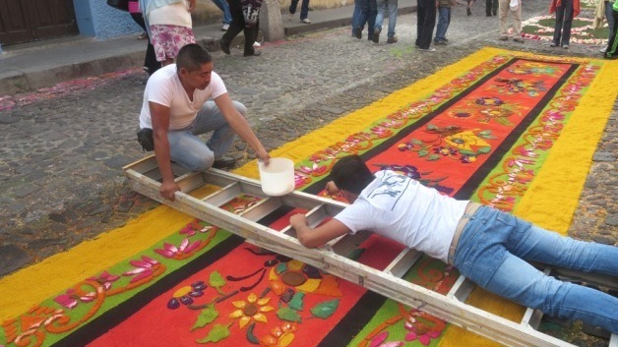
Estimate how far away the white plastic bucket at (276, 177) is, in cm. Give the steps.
Opposite edges: (277, 157), (277, 196)
Real size ≈ 24.4 cm
Size in the image = 196 − 157 = 39 px
Focal length ≈ 500 px
Depth = focal length × real size / size in the image = 500 × 24.4 / 39 = 312.8 cm
